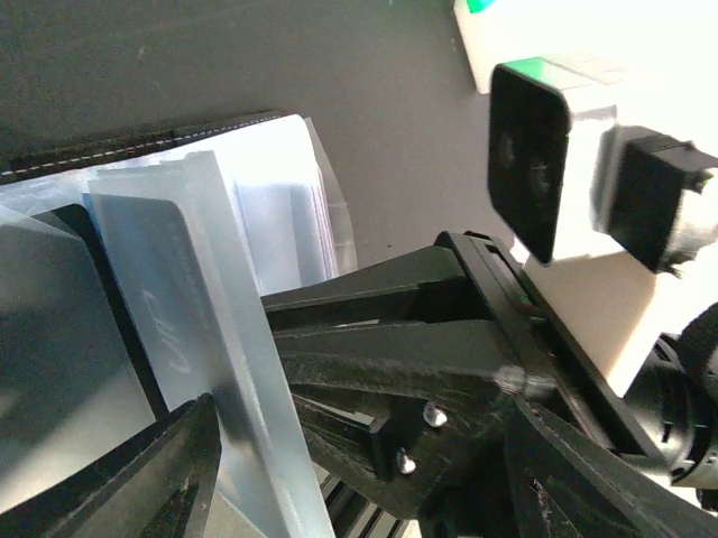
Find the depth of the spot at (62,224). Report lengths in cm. 10.1 centimetres
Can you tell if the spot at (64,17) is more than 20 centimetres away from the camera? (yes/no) No
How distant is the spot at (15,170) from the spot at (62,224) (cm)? 1.4 centimetres
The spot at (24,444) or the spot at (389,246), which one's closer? The spot at (24,444)
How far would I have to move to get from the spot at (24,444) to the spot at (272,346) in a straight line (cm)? 6.7 centimetres
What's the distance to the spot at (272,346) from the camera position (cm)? 7.9 centimetres
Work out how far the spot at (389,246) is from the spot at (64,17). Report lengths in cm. 18.7 centimetres
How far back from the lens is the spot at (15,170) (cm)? 9.4 centimetres
